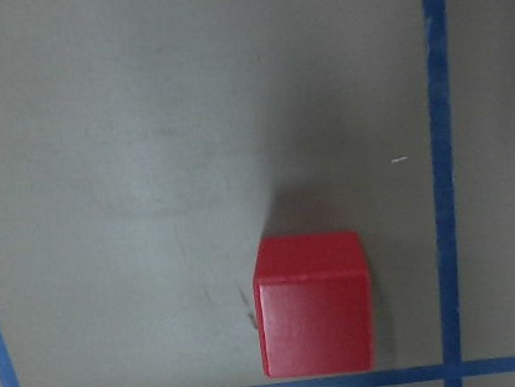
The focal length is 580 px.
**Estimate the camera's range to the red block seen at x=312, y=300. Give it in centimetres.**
24.7

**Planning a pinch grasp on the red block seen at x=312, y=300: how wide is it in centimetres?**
4.9

